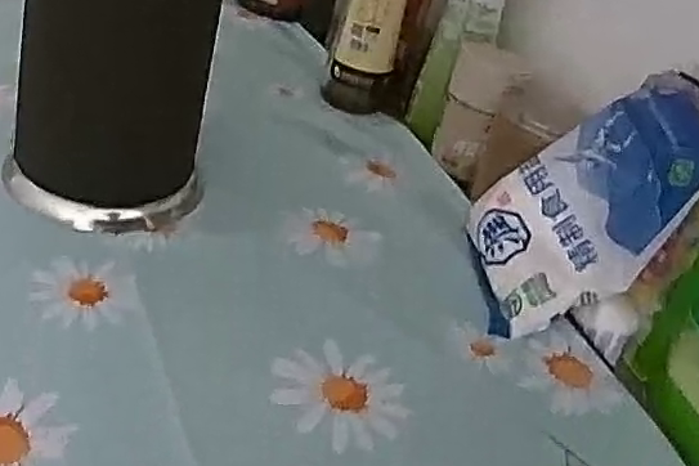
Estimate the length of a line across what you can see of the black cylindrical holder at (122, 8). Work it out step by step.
Real span ≈ 10.1 cm
Edge pixels: (20, 56), (209, 72)
Span in the image = √((209 − 20)² + (72 − 56)²) = 190 px
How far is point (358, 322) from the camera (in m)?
0.402
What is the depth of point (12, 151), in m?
0.479
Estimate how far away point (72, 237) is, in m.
0.420
